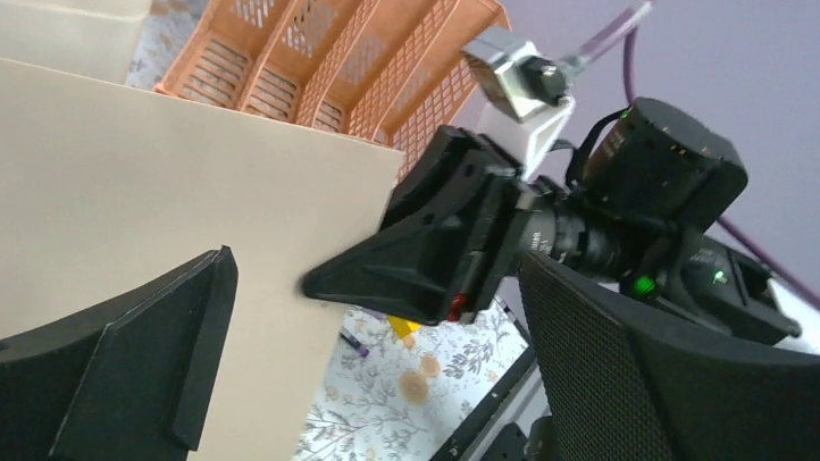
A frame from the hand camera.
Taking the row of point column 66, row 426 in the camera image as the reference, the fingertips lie above it.
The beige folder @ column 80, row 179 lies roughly 5.7 in from the fingertips.
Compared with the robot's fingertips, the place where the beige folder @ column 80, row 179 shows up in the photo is higher.
